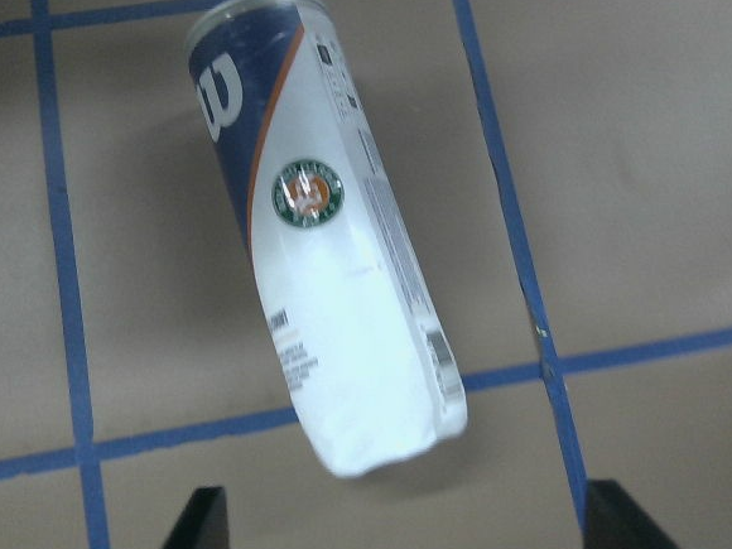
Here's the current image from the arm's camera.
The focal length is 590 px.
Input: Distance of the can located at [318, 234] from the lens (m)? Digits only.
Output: 0.243
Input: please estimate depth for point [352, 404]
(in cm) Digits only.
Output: 23.7
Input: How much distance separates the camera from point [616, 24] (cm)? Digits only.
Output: 35.3
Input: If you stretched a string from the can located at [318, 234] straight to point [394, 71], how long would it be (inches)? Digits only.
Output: 5.6
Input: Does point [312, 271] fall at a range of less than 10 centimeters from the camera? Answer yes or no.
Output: No
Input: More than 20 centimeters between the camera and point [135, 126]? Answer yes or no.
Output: Yes
